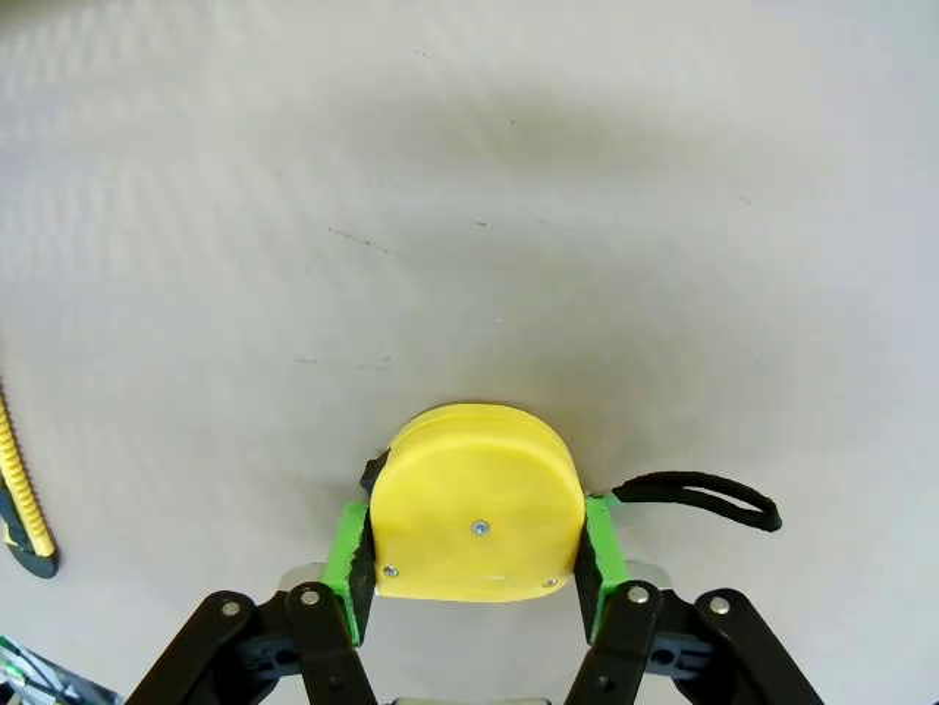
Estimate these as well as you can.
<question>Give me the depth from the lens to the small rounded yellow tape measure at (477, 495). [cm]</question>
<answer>about 12.3 cm</answer>
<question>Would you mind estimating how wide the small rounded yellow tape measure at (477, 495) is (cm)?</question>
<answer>about 5.1 cm</answer>
